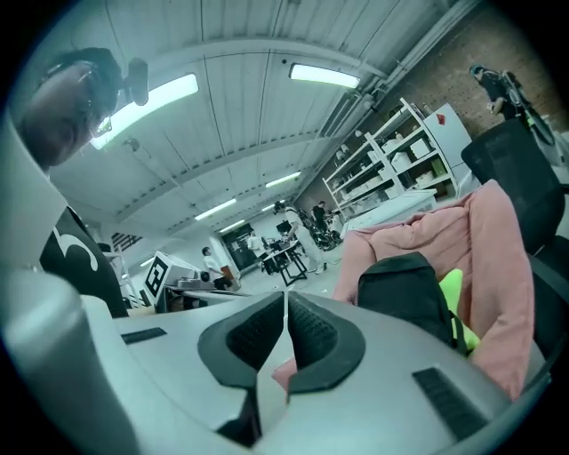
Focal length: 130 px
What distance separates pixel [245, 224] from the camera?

That's 532.3 centimeters.

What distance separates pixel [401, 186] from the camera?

That's 212.6 centimeters.

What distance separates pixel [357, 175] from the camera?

That's 303.0 centimeters.

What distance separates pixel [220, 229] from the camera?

That's 507.6 centimeters.

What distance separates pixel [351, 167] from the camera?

That's 332.3 centimeters.

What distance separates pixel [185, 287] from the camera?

That's 16.6 centimeters.

